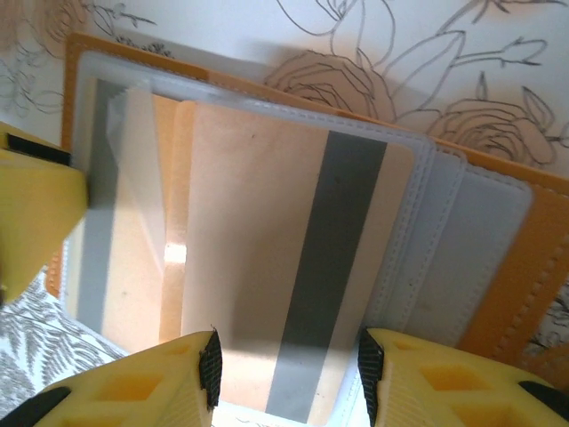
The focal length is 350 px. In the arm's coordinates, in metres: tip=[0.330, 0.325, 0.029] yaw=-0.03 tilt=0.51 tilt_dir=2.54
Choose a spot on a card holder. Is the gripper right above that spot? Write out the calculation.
Card holder: pixel (525, 266)
Where the gripper would land: (294, 342)
Offset right in the picture ≈ 0.052 m
Offset up in the picture ≈ 0.027 m
Picture right, in the arm's axes = (cos(yaw), sin(yaw)) = (cos(-0.03), sin(-0.03)) = (1.000, -0.030)
Picture up, in the arm's axes = (-sin(yaw), cos(yaw)) = (0.030, 1.000)
Move = offset right * picture right + offset up * picture up = 0.052 * (1.000, -0.030) + 0.027 * (0.030, 1.000) = (0.053, 0.025) m
Target = tip + move = (0.330, 0.325) + (0.053, 0.025) = (0.383, 0.350) m
Length of the move = sqrt(0.053^2 + 0.025^2) = 0.059 m
Lined up (within 0.02 m)? 0.059 >= 0.02, so no
